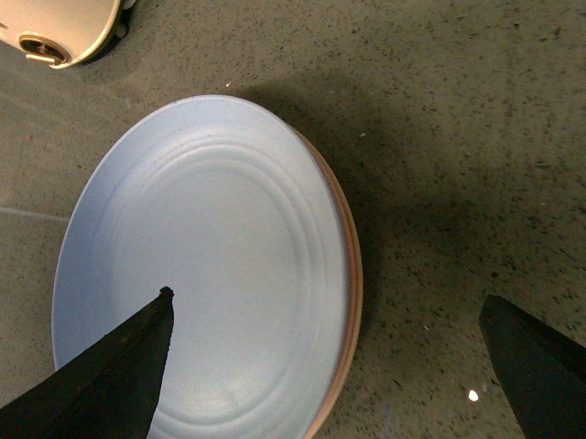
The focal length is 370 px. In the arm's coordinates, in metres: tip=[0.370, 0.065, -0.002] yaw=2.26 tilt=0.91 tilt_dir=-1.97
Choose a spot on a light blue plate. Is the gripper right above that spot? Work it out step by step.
Light blue plate: at (206, 284)
Spot straight below the gripper: (408, 311)
Offset right in the picture ≈ -0.114 m
Offset up in the picture ≈ 0.015 m
Picture right, in the arm's axes = (cos(yaw), sin(yaw)) = (cos(2.26), sin(2.26)) = (-0.636, 0.772)
Picture up, in the arm's axes = (-sin(yaw), cos(yaw)) = (-0.772, -0.636)
Move = offset right · picture right + offset up · picture up = -0.114 · (-0.636, 0.772) + 0.015 · (-0.772, -0.636) = (0.061, -0.098) m
Target = tip + move = (0.370, 0.065) + (0.061, -0.098) = (0.431, -0.033) m
Distance to move = √(0.061² + (-0.098)²) = 0.115 m
Lined up (within 0.02 m)? 0.115 ≥ 0.02, so no
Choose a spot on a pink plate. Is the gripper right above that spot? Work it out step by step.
Pink plate: at (352, 275)
Spot straight below the gripper: (408, 311)
Offset right in the picture ≈ -0.015 m
Offset up in the picture ≈ 0.015 m
Picture right, in the arm's axes = (cos(yaw), sin(yaw)) = (cos(2.26), sin(2.26)) = (-0.636, 0.772)
Picture up, in the arm's axes = (-sin(yaw), cos(yaw)) = (-0.772, -0.636)
Move = offset right · picture right + offset up · picture up = -0.015 · (-0.636, 0.772) + 0.015 · (-0.772, -0.636) = (-0.002, -0.021) m
Target = tip + move = (0.370, 0.065) + (-0.002, -0.021) = (0.368, 0.044) m
Distance to move = √((-0.002)² + (-0.021)²) = 0.021 m
Lined up (within 0.02 m)? 0.021 ≥ 0.02, so no
